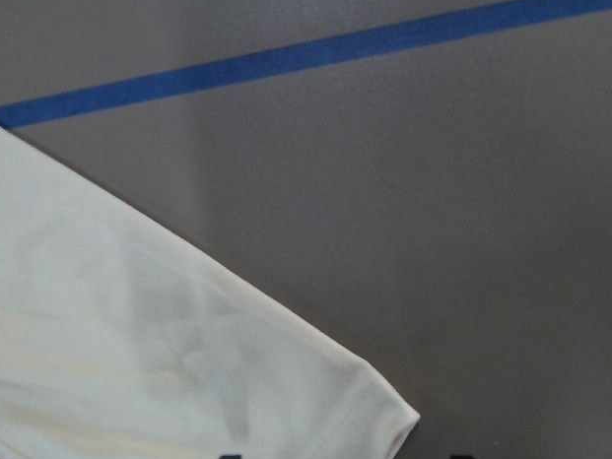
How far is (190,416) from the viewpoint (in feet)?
0.576

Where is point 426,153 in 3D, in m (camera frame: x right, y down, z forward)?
(0.044, -0.028, 0.168)

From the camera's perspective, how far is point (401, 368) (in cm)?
16.9

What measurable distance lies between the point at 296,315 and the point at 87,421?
94 millimetres

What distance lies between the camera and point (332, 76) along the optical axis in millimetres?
171

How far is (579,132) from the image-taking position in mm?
162

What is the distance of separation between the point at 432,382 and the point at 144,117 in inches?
5.90

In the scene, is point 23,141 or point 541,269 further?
point 23,141

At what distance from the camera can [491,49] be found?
0.165 m

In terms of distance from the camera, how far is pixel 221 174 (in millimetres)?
177

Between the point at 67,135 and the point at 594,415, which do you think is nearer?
the point at 594,415

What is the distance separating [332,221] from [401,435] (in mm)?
82

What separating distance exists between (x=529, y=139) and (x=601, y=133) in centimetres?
2.5

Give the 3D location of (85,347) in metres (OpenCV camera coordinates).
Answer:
(-0.087, 0.047, 0.180)

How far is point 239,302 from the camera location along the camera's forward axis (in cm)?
17.4

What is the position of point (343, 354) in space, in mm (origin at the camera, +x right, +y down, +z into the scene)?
(14, 46, 170)

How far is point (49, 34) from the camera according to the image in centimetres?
18.4

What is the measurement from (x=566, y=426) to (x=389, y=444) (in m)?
0.063

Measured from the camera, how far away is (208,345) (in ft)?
0.574

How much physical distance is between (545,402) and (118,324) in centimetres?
16.2
